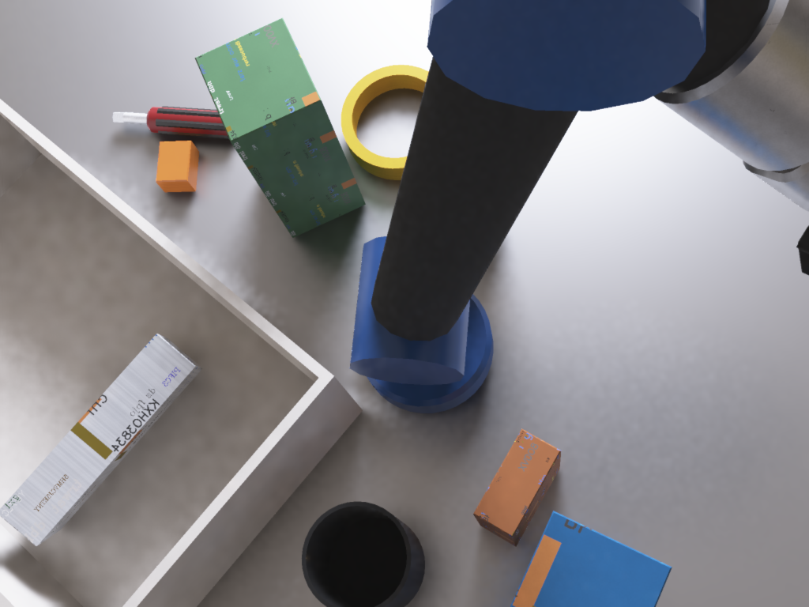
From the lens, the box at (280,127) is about 0.73 m away.
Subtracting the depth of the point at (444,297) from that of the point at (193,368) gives 0.18 m.
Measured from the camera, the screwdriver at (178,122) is 0.92 m away.
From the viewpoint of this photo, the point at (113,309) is 0.89 m away.
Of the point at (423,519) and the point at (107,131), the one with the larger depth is the point at (107,131).
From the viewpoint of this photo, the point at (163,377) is 0.78 m away.
